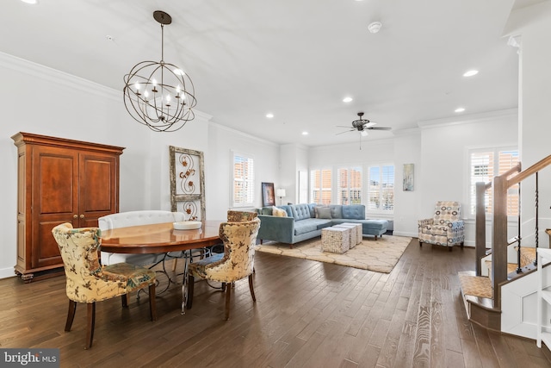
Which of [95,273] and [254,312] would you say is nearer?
[95,273]

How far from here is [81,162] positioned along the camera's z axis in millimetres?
3602

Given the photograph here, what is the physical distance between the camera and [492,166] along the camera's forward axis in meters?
5.53

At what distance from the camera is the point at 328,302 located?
2.75m

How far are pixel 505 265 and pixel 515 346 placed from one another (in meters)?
0.63

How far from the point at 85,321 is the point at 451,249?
6.26m

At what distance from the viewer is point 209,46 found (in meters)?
3.03

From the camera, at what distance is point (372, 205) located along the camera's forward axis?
26.5ft

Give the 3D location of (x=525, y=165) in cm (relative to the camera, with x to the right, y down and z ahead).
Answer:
(274, -20, 268)

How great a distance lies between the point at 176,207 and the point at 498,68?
5857mm

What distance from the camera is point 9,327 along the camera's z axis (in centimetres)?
219

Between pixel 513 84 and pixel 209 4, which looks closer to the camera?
pixel 209 4

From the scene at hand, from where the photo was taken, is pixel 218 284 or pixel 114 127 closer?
pixel 218 284

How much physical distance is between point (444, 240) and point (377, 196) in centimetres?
296

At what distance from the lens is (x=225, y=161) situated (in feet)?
21.9

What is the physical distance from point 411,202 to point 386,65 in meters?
4.65

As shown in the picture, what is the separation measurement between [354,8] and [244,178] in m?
5.44

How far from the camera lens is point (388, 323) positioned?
2309mm

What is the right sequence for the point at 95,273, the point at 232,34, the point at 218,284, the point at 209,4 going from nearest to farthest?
1. the point at 95,273
2. the point at 209,4
3. the point at 232,34
4. the point at 218,284

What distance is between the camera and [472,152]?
18.8ft

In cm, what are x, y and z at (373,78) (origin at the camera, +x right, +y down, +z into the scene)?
(154, -165, 385)

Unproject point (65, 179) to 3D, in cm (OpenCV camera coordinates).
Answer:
(-295, -6, 345)

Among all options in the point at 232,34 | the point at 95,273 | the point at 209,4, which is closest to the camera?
the point at 95,273
